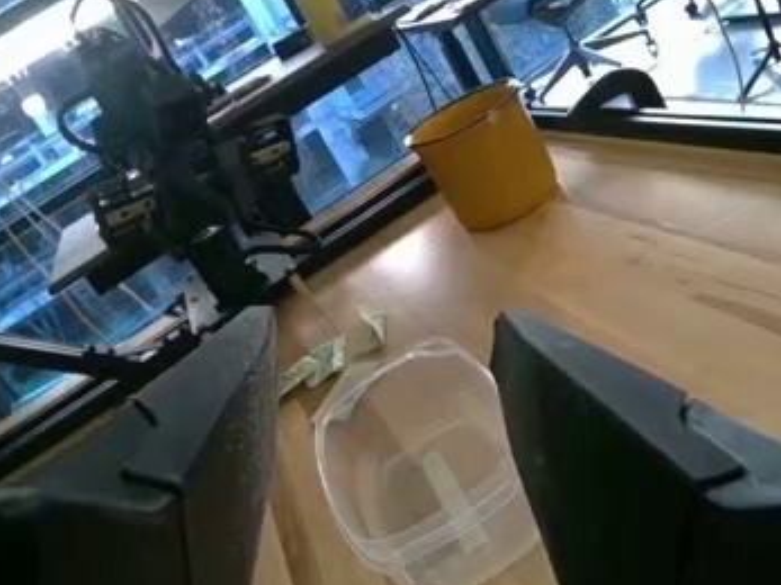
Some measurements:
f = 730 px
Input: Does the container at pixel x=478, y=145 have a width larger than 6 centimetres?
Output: Yes
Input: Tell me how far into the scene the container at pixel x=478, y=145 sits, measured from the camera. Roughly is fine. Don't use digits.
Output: Sixty centimetres
